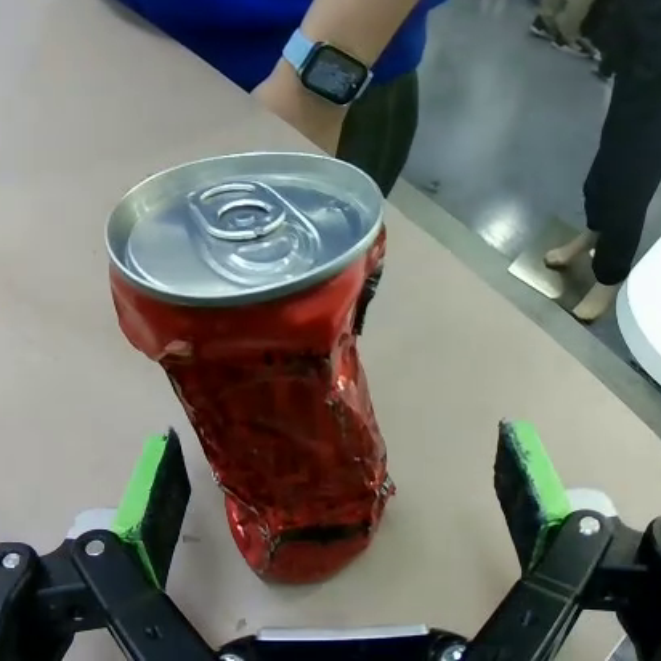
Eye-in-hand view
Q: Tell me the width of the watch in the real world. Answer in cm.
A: I'd put it at 3.3 cm.
